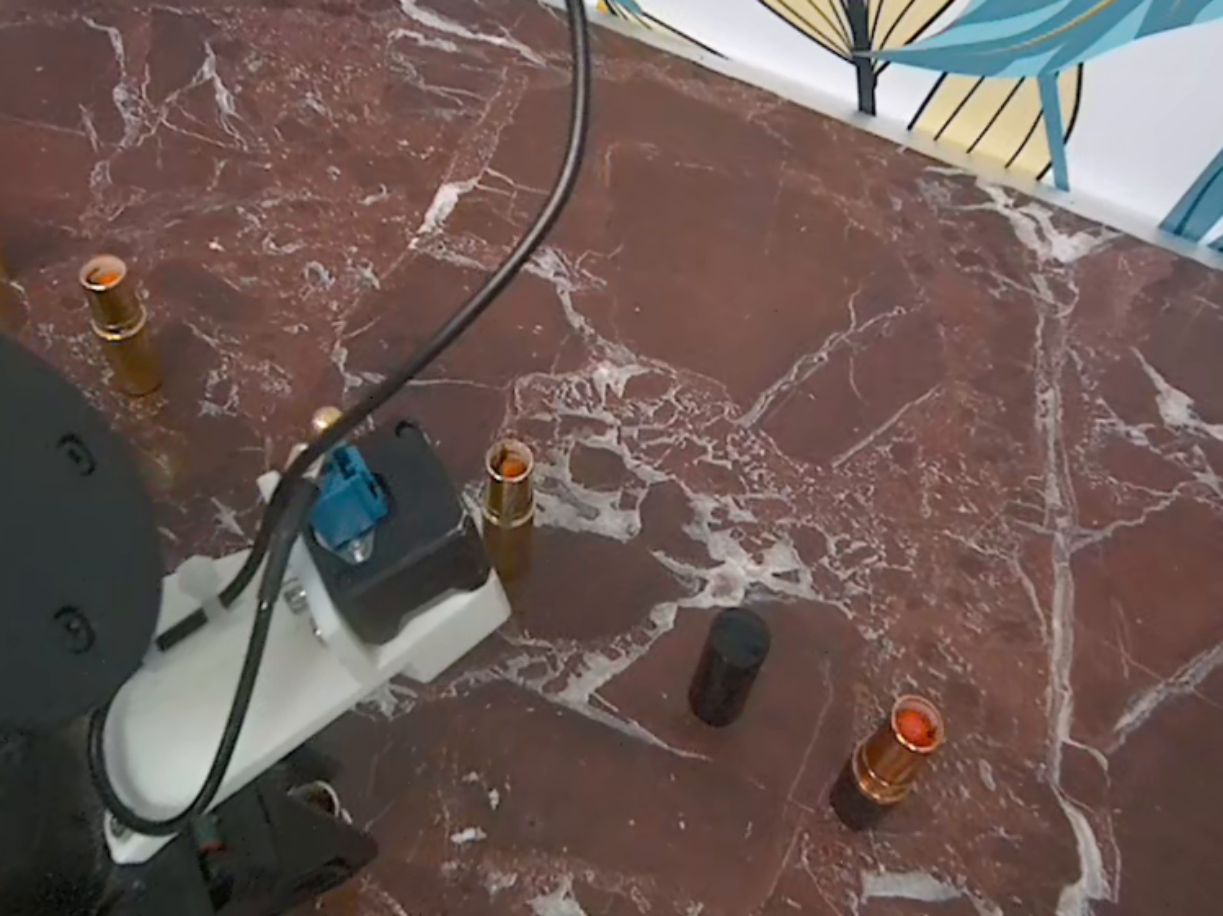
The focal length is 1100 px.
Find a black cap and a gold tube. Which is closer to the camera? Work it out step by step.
Black cap: pixel (737, 650), depth ≈ 35.7 cm
Gold tube: pixel (116, 302), depth ≈ 40.7 cm
Depths: 35.7 < 40.7
Closer: black cap
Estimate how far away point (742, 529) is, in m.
0.437
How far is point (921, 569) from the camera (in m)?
0.434
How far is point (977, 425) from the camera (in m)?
0.478
